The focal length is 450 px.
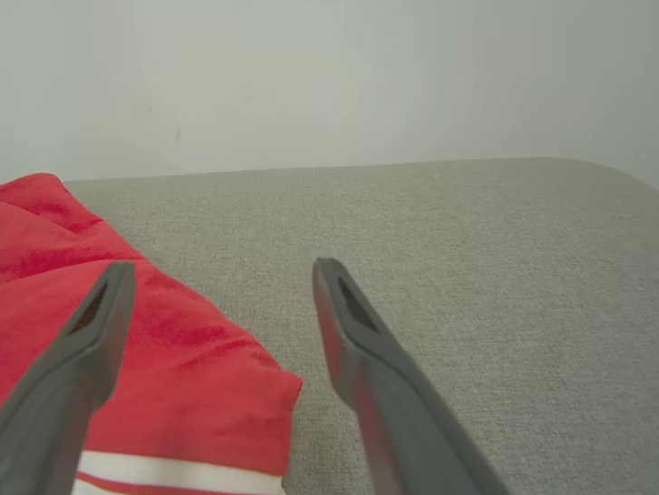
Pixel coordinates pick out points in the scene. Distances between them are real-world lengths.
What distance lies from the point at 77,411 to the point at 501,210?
363mm

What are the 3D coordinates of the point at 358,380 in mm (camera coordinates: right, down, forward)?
(5, 25, 84)

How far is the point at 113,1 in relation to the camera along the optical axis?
51.7cm

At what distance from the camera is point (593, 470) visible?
0.194 metres

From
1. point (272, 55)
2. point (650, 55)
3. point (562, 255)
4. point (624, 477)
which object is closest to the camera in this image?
point (624, 477)

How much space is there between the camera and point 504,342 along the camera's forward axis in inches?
9.80

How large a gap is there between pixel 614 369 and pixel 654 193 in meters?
0.289

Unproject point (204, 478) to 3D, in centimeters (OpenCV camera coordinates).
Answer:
(-4.2, 7.9, 14.4)

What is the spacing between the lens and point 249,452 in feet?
0.494

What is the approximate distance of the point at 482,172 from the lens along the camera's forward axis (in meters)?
0.463

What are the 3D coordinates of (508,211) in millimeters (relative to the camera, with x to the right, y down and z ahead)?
(138, -28, 378)

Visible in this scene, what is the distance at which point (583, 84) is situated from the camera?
644 mm

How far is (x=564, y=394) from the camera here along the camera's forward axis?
0.224m

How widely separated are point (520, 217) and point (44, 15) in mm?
588

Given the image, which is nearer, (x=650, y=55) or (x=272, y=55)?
(x=272, y=55)

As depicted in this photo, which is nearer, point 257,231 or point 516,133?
point 257,231

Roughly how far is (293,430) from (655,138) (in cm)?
71.6

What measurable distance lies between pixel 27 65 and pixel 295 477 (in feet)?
2.045

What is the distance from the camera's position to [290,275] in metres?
0.284

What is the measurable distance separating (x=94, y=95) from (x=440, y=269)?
0.516 meters

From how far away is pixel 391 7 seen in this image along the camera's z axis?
1.865 ft

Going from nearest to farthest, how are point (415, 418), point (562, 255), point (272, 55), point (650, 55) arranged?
point (415, 418), point (562, 255), point (272, 55), point (650, 55)

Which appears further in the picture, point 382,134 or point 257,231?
point 382,134
